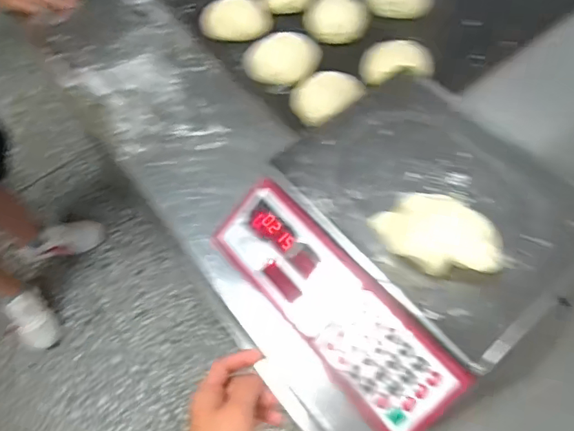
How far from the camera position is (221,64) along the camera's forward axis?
77.4 centimetres

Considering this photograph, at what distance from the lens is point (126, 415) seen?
4.072 feet

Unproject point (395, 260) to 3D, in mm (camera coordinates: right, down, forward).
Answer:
(103, 42, 462)

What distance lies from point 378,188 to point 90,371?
112.0 cm

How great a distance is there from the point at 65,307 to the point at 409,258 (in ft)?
4.030

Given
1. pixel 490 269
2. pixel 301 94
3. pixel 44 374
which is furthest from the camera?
pixel 44 374

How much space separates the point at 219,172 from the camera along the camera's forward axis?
65.6 centimetres

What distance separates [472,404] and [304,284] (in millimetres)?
208

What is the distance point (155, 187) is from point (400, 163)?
31.9 centimetres

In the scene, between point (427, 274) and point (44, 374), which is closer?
point (427, 274)

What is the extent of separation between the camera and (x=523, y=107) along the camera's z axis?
2.425 feet

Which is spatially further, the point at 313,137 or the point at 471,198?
the point at 313,137

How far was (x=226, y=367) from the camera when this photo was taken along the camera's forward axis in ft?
1.372

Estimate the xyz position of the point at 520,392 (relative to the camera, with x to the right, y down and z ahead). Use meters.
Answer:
(0.240, 0.182, 0.504)

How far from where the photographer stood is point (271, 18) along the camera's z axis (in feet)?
2.674

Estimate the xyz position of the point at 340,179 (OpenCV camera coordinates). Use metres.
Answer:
(0.057, -0.038, 0.520)

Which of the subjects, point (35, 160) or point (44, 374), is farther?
point (35, 160)

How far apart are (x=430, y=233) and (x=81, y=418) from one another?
45.60 inches

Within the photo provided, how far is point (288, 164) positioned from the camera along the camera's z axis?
53.1cm

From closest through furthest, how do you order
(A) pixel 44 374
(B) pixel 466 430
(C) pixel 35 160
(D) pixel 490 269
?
(D) pixel 490 269 → (B) pixel 466 430 → (A) pixel 44 374 → (C) pixel 35 160

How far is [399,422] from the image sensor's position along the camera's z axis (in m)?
0.451

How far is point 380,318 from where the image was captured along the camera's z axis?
479 millimetres

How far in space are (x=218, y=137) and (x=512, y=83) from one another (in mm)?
450
